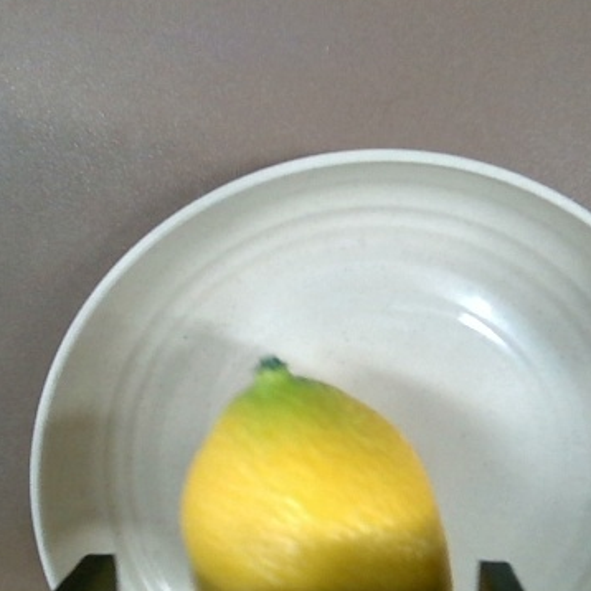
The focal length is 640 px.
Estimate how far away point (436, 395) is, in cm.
19.2
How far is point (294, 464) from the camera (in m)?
0.15
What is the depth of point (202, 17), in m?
0.18
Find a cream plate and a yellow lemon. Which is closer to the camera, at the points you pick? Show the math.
Cream plate: pixel (530, 378), depth ≈ 19.0 cm
Yellow lemon: pixel (319, 543), depth ≈ 14.5 cm
Compare the depths: 14.5 < 19.0
Closer to the camera: yellow lemon
